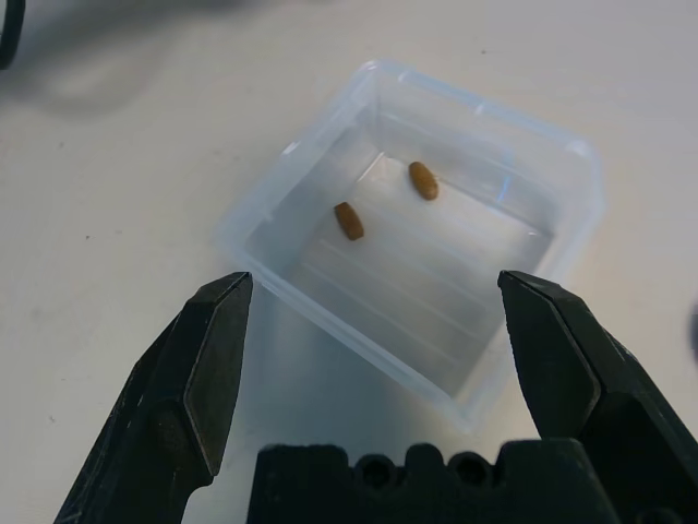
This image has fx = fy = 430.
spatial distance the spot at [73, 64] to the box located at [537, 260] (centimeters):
32.0
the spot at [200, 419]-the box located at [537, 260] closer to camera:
spot at [200, 419]
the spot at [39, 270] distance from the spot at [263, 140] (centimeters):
13.0
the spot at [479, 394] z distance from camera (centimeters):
15.4
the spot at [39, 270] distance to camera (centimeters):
21.2
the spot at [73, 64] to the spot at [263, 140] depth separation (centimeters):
6.5
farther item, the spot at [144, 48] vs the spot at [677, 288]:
spot at [144, 48]
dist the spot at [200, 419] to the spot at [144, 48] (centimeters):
29.1
